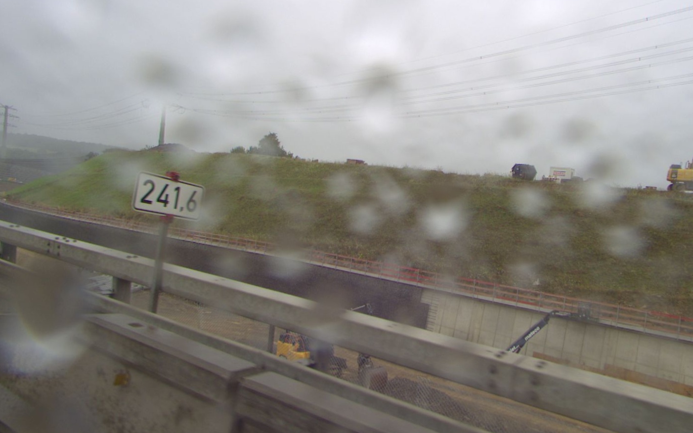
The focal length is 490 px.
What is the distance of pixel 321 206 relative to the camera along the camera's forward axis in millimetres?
64723

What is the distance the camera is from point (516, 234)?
45914 millimetres

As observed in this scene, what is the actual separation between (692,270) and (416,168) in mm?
40424

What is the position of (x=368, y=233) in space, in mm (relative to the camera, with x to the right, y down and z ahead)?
(2664, 1843, 54798)

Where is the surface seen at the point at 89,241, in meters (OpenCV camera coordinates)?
(-1.57, 0.15, 3.15)

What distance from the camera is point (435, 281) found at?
4399 cm

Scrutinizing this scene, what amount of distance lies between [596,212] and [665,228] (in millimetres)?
6211

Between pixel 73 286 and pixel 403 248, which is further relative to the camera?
pixel 403 248

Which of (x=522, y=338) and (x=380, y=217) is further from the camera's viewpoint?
(x=380, y=217)

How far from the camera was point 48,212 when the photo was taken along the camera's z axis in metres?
3.04

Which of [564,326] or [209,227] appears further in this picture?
[564,326]

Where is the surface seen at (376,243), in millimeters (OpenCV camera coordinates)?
(3359, 2807, 52257)

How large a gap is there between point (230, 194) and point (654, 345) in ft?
116

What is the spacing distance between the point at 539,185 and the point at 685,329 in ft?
88.1

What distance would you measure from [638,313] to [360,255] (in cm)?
2639

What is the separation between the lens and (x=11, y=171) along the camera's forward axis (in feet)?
9.65

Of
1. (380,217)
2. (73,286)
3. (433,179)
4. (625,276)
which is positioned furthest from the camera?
(433,179)

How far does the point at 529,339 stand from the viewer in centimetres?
3558

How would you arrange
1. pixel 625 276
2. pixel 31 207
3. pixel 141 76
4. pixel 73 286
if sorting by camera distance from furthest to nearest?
pixel 625 276, pixel 73 286, pixel 141 76, pixel 31 207

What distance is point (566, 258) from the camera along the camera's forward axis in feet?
134

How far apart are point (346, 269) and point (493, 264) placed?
45.9ft

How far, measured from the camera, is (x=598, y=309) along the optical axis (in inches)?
1287

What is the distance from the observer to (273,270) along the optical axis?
11.7 feet
